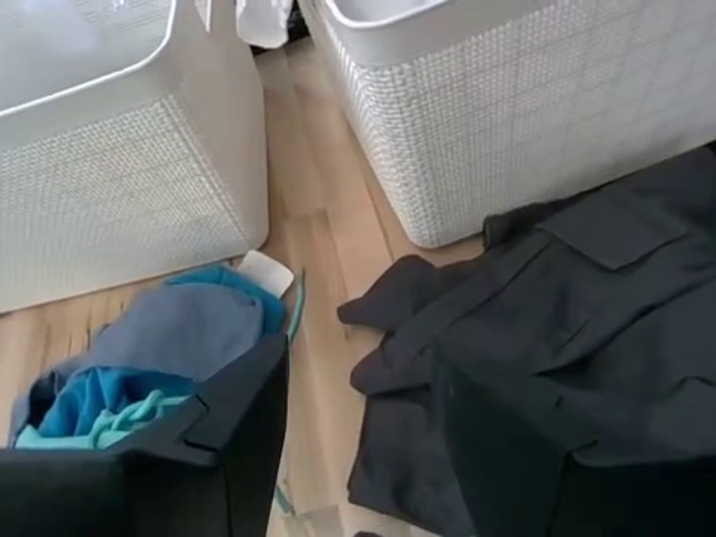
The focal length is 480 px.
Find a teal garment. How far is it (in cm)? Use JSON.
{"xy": [114, 425], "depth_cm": 32.7}
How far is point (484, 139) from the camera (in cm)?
30.6
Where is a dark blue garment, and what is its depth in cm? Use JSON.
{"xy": [217, 275], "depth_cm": 41.4}
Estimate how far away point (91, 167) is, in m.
0.342
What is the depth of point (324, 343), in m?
0.398
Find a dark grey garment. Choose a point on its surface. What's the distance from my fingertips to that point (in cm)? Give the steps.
Where the fingertips would meet: pixel (363, 357), depth ≈ 11.0 cm
Dark grey garment: pixel (187, 328), depth ≈ 38.1 cm
Ahead = object depth - fingertip depth = 38.1 - 11.0 = 27.1 cm
Right of the fingertips ≈ -11.4 cm
Down from the fingertips ≈ 2.5 cm
Straight-line distance = sqrt(ahead^2 + right^2 + down^2) = sqrt(27.1^2 + (-11.4)^2 + 2.5^2) = 29.5 cm
